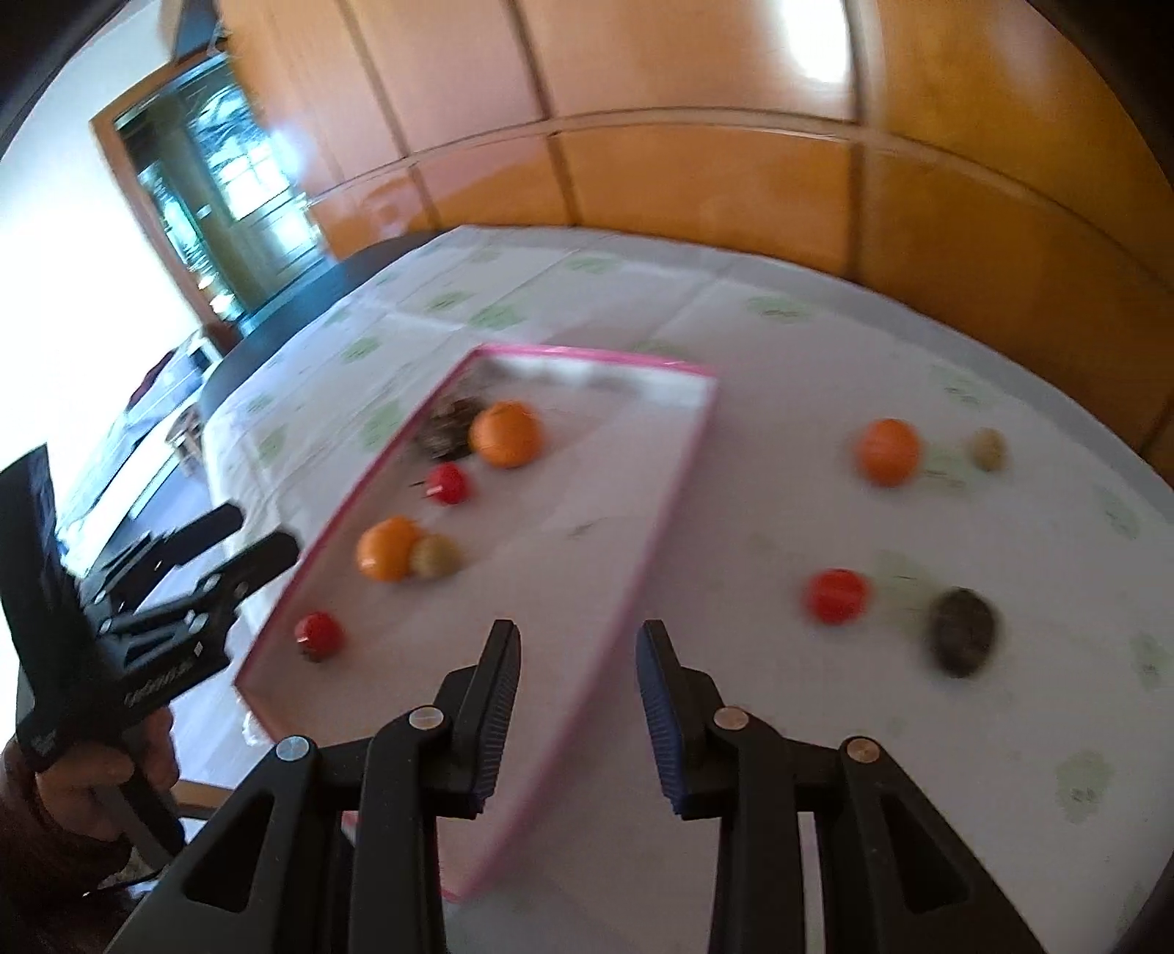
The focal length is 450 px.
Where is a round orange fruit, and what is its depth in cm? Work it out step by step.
Location: (507, 432)
Opposite edges: (469, 434), (542, 434)
Span in pixels = 542 - 469 = 73 px
True span ≈ 4.4 cm
Distance from the camera = focal length × true span / span in pixels = 450 × 4.4 / 73 = 27.1 cm
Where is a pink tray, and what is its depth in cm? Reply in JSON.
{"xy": [556, 538], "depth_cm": 23.8}
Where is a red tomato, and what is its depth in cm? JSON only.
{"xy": [837, 594], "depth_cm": 17.3}
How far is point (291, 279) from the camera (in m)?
3.155
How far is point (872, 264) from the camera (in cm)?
31.4
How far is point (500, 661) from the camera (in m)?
0.096
